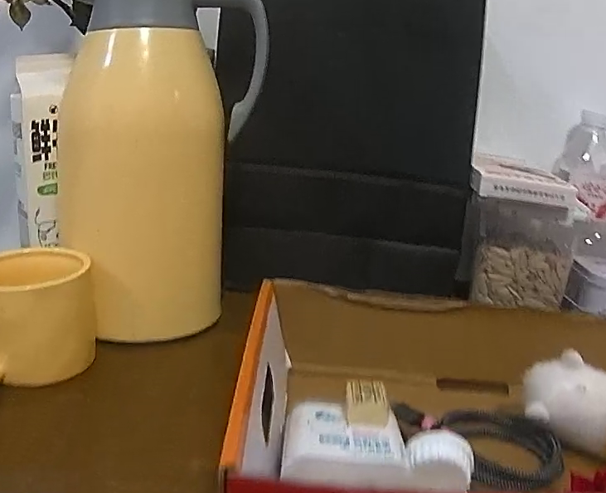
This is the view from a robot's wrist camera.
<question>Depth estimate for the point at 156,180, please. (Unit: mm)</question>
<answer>453 mm.</answer>
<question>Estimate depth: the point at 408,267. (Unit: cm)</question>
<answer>60.4 cm.</answer>
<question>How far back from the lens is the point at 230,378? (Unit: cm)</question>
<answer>43.8 cm.</answer>
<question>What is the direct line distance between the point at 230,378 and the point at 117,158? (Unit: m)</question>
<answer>0.182 m.</answer>
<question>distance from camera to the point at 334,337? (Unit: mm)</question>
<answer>442 mm.</answer>
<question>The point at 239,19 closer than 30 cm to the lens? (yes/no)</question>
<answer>No.</answer>
